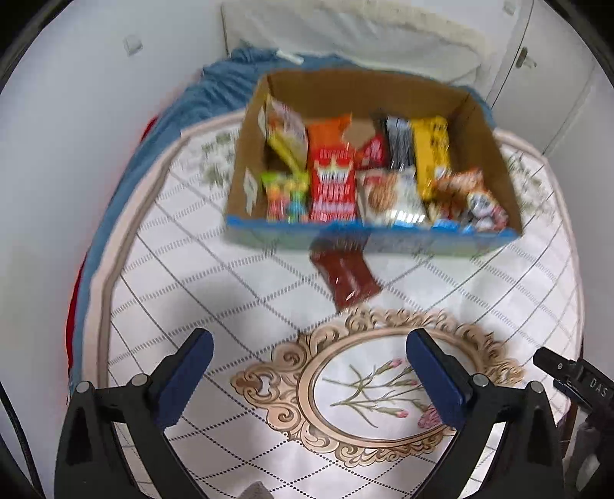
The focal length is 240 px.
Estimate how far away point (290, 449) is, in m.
0.211
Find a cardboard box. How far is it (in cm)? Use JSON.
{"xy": [321, 94], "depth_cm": 30.1}
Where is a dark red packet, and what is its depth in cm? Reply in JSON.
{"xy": [350, 281], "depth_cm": 28.6}
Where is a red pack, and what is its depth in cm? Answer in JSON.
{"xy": [333, 174], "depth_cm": 28.6}
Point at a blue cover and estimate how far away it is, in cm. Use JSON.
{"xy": [226, 83], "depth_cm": 74.8}
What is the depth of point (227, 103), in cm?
71.5
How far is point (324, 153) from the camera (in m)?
0.292
